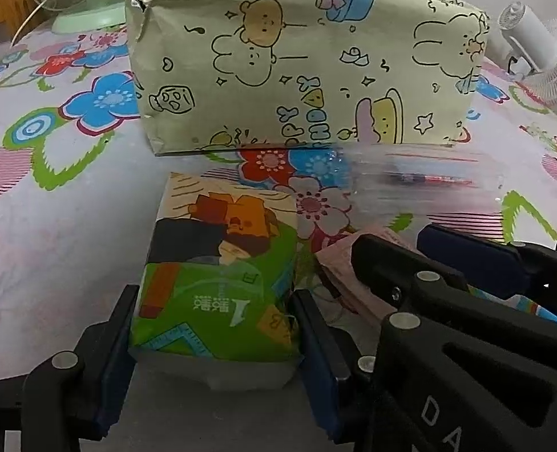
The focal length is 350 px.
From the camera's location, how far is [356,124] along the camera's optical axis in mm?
189

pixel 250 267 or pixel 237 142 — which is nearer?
pixel 250 267

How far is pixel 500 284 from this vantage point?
0.111 m

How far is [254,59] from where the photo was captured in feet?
0.493

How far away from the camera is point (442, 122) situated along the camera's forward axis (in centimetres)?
19.4

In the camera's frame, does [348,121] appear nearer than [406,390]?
No

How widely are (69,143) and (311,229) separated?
16.4 cm

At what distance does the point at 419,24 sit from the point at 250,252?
0.140m

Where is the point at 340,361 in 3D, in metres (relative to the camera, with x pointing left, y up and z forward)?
(-0.016, -0.032, 0.079)

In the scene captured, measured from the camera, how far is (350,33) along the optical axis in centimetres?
14.8

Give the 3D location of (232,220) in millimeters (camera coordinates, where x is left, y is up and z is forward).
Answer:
(16, 2, 120)

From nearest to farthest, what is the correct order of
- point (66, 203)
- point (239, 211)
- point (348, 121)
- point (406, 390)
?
point (406, 390)
point (239, 211)
point (66, 203)
point (348, 121)

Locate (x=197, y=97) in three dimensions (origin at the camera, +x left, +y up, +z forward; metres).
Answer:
(0.038, 0.062, 0.159)

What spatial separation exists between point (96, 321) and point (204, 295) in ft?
0.185

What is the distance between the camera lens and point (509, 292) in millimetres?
108

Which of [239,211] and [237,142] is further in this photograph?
[237,142]

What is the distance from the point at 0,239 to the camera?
13.9 cm

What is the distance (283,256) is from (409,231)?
8.3 centimetres

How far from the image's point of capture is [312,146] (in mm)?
199

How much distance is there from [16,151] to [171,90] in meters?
0.132

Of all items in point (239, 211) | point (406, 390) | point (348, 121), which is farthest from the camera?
point (348, 121)

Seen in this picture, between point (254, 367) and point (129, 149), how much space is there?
0.512 ft

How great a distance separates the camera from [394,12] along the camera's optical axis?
0.458 ft
